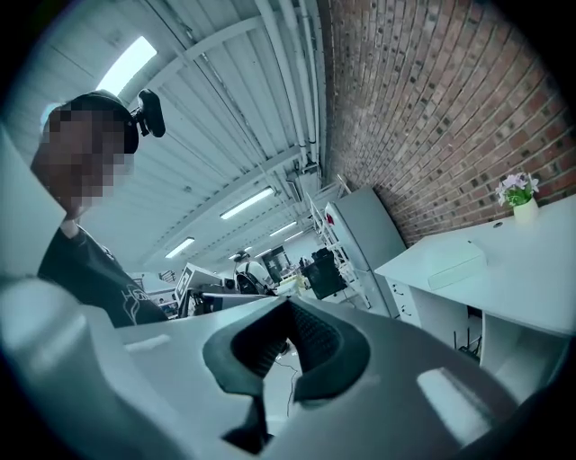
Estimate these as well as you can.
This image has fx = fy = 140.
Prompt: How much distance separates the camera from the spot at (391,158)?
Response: approximately 95 cm

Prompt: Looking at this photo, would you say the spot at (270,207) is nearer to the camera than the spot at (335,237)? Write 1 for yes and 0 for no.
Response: 0

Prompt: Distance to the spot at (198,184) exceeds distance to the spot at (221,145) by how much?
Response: approximately 38 cm

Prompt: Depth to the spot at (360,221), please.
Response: approximately 136 cm

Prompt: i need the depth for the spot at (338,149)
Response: approximately 173 cm

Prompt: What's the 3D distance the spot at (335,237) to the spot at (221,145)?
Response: approximately 210 cm

